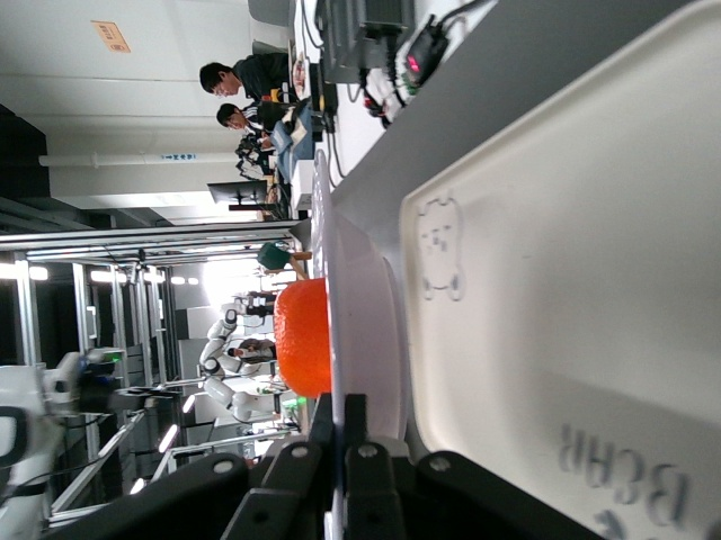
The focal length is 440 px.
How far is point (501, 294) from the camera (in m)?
0.306
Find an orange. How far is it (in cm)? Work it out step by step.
Pixel: (302, 338)
Edges: (297, 281), (307, 396)
Size in the image = √((307 − 297)² + (396 − 281)²) = 115 px
Physical size ≈ 6.0 cm
Distance = focal length × physical size / size in the image = 440 × 6.0 / 115 = 23.0 cm
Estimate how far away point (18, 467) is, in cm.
82.1
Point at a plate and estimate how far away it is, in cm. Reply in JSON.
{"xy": [361, 326], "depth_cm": 16.9}
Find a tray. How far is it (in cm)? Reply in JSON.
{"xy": [586, 259], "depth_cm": 22.2}
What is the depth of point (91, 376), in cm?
83.7
